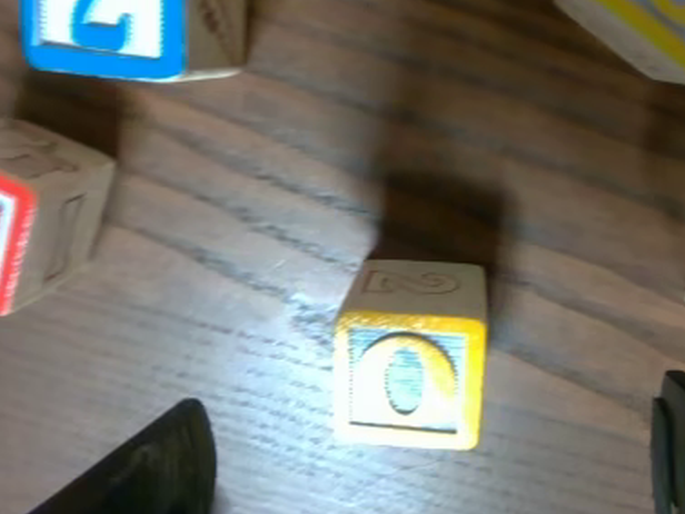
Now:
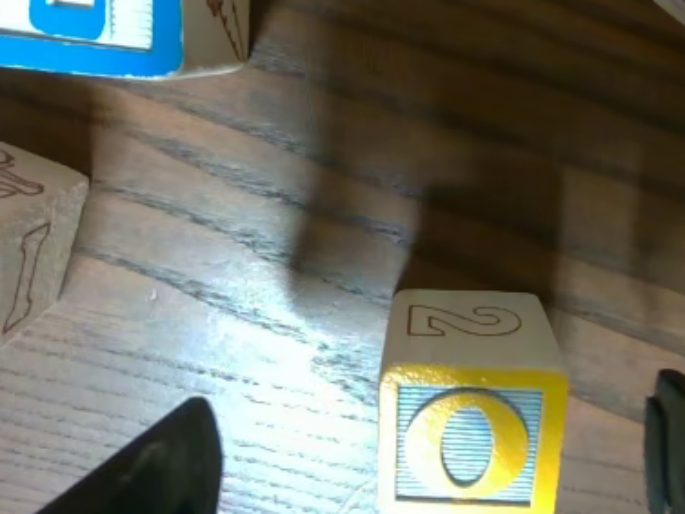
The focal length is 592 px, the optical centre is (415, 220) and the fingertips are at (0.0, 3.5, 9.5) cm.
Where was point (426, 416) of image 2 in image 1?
[372, 355]
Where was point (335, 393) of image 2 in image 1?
[314, 347]
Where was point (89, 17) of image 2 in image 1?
[114, 33]
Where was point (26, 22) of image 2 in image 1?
[67, 37]
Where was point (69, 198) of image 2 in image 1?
[99, 176]
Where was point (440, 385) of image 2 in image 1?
[383, 329]
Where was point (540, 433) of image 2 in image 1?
[464, 372]
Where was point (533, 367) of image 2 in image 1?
[459, 317]
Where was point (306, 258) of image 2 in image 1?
[289, 231]
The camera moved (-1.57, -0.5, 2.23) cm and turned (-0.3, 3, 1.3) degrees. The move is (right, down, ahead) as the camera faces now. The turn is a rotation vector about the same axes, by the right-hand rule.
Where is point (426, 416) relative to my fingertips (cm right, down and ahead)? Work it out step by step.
Same point in image 1: (372, 355)
Lens distortion: small
Without the rotation = (372, 355) rotated by (0.3, -3, -1.3) degrees = (344, 354)
Parallax in x = 344 - 426 = -82 px
Pixels from centre = 344 - 415 = -71 px
Depth = (focal length * move right - pixels from centre * move ahead) / parallax = (592 * (-1.57) - (-71) * 2.23) / (-82) = (-929.44 - (-158.33)) / (-82) = -771.11 / (-82) = 9.4 cm
Right of the camera = (x - centre x) * depth / focal length = (426 - 415) * 9.4 / 592 = 0.2 cm
Down from the camera = (y - centre y) * depth / focal length = (416 - 220) * 9.4 / 592 = 3.1 cm
From the fingertips = (right, down, depth) - fingertips = (0.2, 3.1, 9.4) - (0.0, 3.5, 9.5) = (0.2, -0.4, -0.1) cm
Between the fingers? yes
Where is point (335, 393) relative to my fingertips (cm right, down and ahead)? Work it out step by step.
Same point in image 1: (314, 347)
Lens distortion: small
Without the rotation = (314, 347) rotated by (0.3, -3, -1.3) degrees = (285, 348)
Parallax in x = 285 - 335 = -50 px
Pixels from centre = 285 - 415 = -130 px
Depth = (focal length * move right - pixels from centre * move ahead) / parallax = (592 * (-1.57) - (-130) * 2.23) / (-50) = (-929.44 - (-289.9)) / (-50) = -639.54 / (-50) = 12.8 cm
Right of the camera = (x - centre x) * depth / focal length = (335 - 415) * 12.8 / 592 = -1.7 cm
Down from the camera = (y - centre y) * depth / focal length = (393 - 220) * 12.8 / 592 = 3.7 cm
From the fingertips = (right, down, depth) - fingertips = (-1.7, 3.7, 12.8) - (0.0, 3.5, 9.5) = (-1.7, 0.2, 3.3) cm
Between the fingers? no
